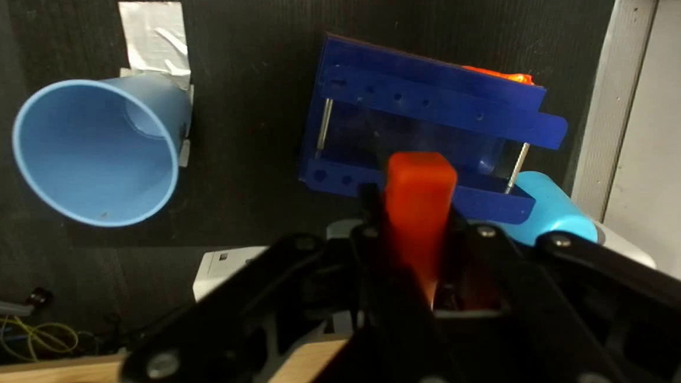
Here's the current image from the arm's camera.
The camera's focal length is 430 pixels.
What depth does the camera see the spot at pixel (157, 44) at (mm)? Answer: Approximately 349 mm.
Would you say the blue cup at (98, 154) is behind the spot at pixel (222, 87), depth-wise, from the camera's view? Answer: No.
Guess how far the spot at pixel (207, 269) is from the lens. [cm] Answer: Approximately 144.3 cm.
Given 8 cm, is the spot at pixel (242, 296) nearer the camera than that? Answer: No.
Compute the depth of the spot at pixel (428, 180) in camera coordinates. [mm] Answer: Approximately 136 mm.
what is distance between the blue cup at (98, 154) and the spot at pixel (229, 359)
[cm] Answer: Approximately 28.5 cm.
